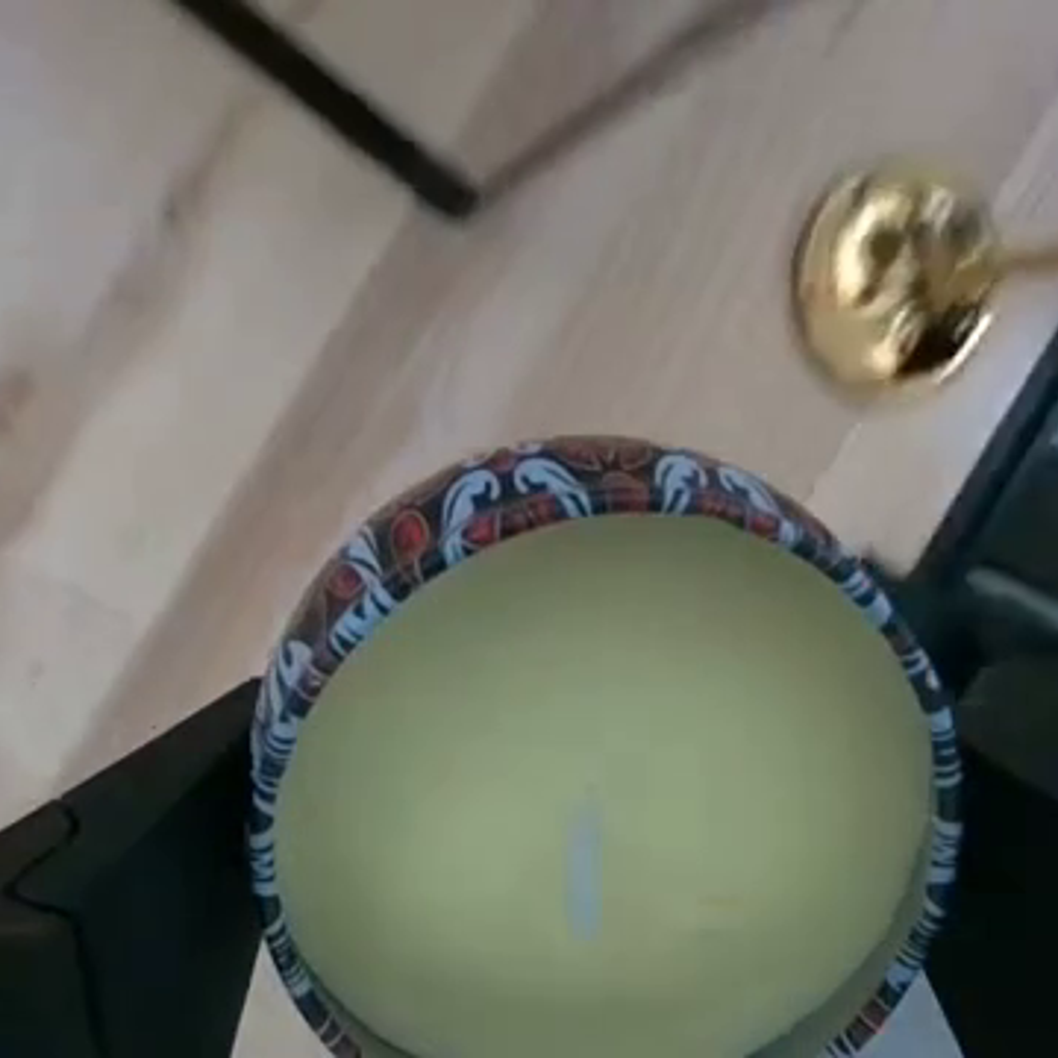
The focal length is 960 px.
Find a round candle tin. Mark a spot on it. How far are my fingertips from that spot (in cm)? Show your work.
Where the fingertips would meet: at (557, 704), depth ~ 11.0 cm
Round candle tin: at (598, 765), depth ~ 8.6 cm
Forward = object depth - fingertip depth = 8.6 - 11.0 = -2.4 cm
Right of the fingertips ~ 0.2 cm
Down from the fingertips ~ 0.1 cm
Distance = sqrt(forward**2 + right**2 + down**2) = sqrt((-2.4)**2 + 0.2**2 + 0.1**2) = 2.4 cm
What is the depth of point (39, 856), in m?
0.066
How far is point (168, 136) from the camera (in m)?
0.210
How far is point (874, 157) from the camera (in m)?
0.260
